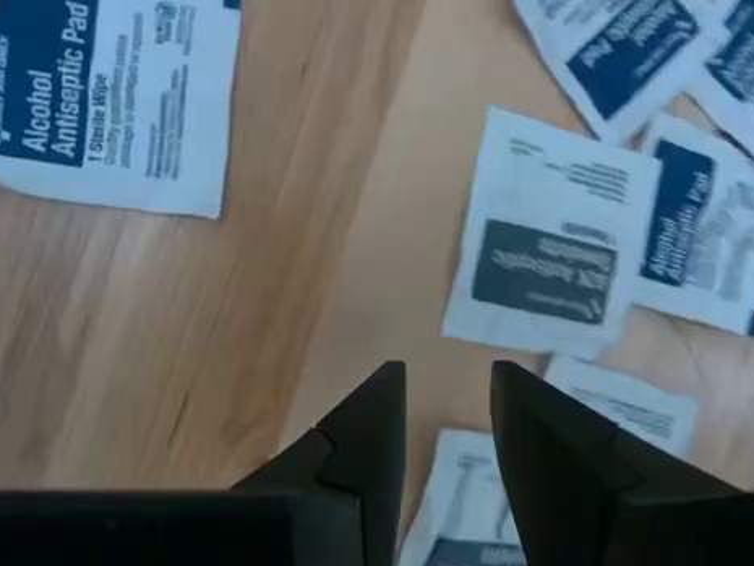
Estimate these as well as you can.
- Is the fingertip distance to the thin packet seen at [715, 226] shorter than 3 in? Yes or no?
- No.
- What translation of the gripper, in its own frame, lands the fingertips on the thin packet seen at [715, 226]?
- Right 3.0 in; up 0.9 in; forward 1.9 in.
